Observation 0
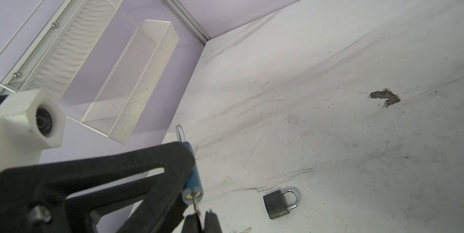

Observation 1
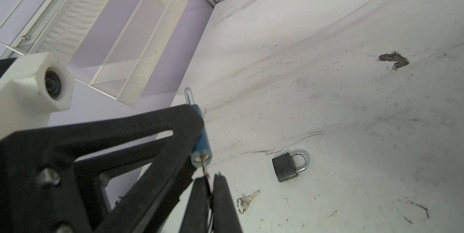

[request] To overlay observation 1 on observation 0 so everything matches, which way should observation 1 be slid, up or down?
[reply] Down
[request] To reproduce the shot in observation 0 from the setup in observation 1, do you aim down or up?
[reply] Up
